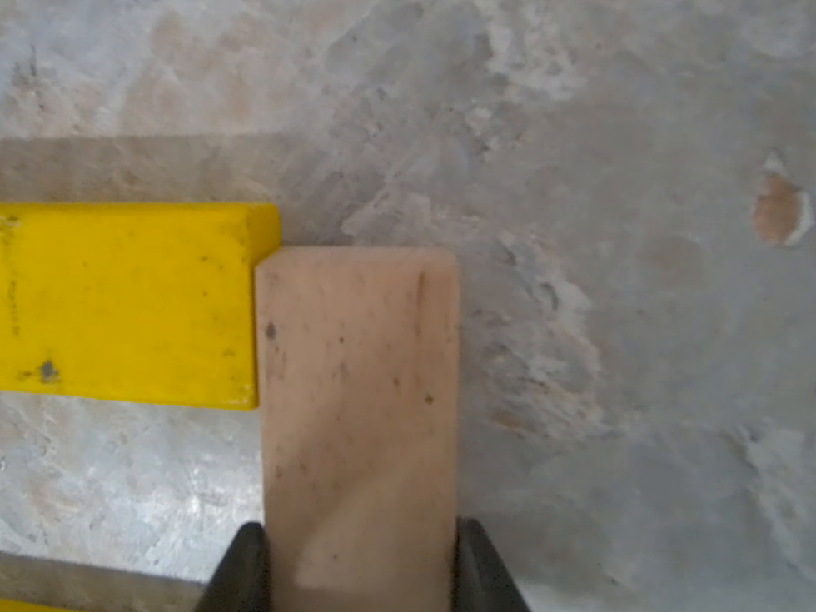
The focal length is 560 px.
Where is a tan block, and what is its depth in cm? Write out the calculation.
Location: (355, 390)
Endpoints: (262, 471), (455, 471)
Apparent span = 455 - 262 = 193 px
Physical span ~ 2.9 cm
Distance from the camera = focal length * physical span / apparent span = 560 * 2.9 / 193 = 8.4 cm
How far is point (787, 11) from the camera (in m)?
0.08
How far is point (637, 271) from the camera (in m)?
0.09
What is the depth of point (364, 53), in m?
0.09
